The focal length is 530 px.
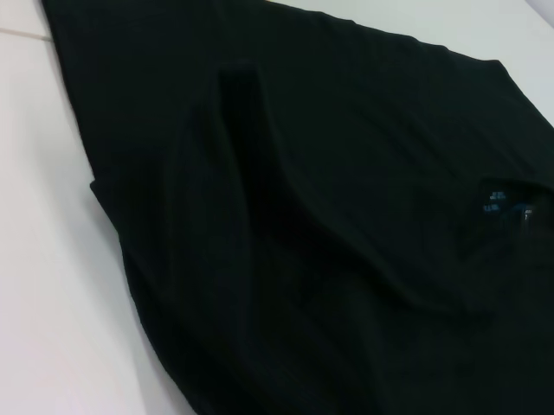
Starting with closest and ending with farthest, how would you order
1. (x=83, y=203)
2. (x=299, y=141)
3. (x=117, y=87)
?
(x=83, y=203), (x=117, y=87), (x=299, y=141)

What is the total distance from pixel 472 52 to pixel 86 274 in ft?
1.80

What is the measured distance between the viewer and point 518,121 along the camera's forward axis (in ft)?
1.73

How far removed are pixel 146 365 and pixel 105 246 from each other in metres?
0.05

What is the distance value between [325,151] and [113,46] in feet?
0.47

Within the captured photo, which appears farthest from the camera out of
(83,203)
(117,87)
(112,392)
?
(117,87)

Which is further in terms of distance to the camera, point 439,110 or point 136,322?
point 439,110

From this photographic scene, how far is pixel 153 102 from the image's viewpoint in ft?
0.95

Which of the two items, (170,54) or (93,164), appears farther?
(170,54)

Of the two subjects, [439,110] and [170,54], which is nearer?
[170,54]

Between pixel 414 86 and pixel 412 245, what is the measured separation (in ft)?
0.64

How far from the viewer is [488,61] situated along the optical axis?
592 millimetres

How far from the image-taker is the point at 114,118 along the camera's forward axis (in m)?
0.27

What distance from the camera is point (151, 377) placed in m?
0.19

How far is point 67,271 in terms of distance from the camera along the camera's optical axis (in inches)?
8.02

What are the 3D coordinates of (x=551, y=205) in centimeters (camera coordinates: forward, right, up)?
(43.0, 22.6, 0.5)

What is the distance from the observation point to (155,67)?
309mm

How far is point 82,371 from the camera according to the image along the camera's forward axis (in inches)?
7.15

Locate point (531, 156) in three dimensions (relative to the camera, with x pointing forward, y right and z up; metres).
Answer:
(0.483, 0.236, 0.049)

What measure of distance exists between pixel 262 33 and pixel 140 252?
0.24 metres

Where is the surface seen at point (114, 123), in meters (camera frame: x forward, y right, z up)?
(0.266, -0.078, 0.044)

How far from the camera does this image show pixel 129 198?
0.774ft

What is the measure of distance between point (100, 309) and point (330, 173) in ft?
0.58
